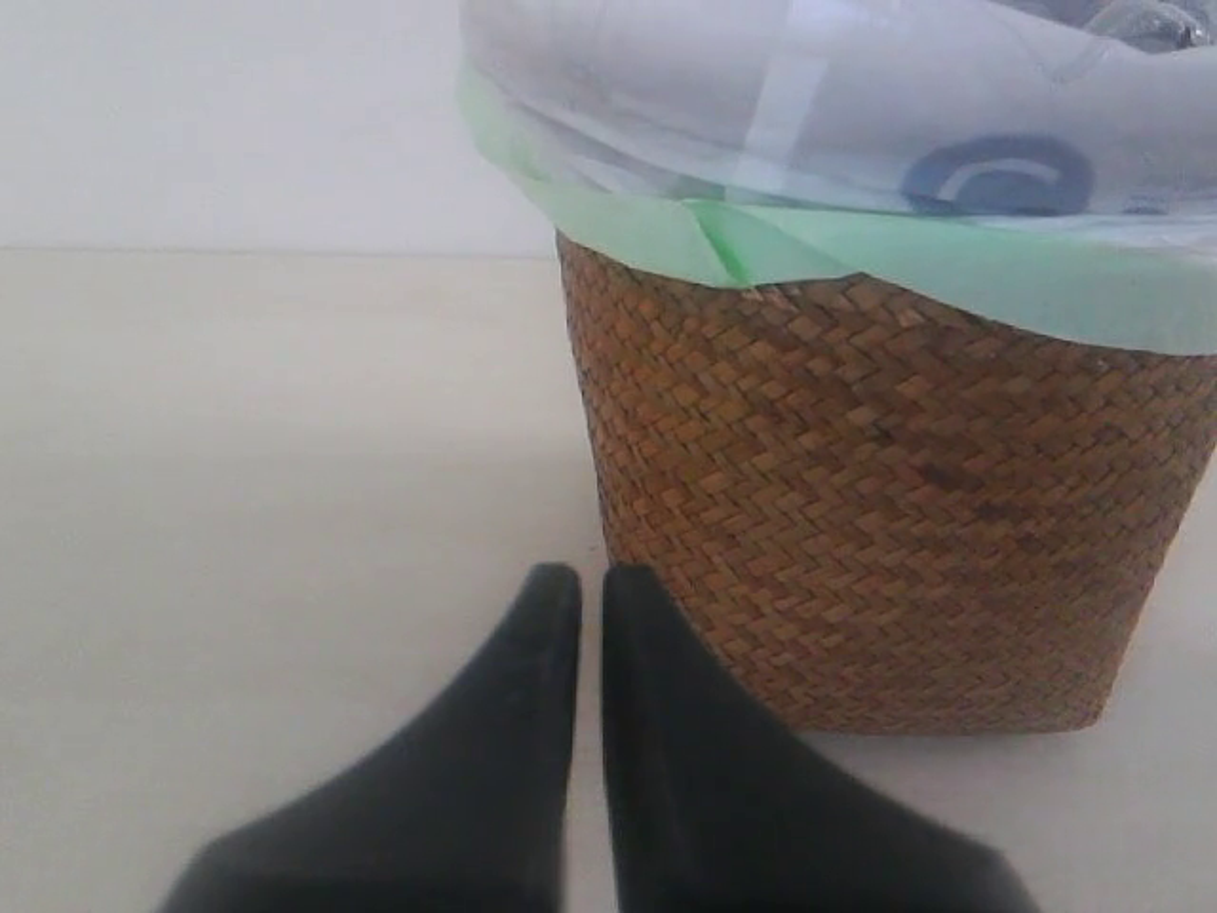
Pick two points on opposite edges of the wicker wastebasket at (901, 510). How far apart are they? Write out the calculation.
Real span ~ 17.4 cm
Opposite edges: (598, 474), (1170, 543)
Span in pixels = sqrt((1170 - 598)**2 + (543 - 474)**2) = 576 px
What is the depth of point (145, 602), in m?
0.379
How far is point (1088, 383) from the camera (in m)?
0.219
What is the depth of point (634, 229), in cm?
22.4
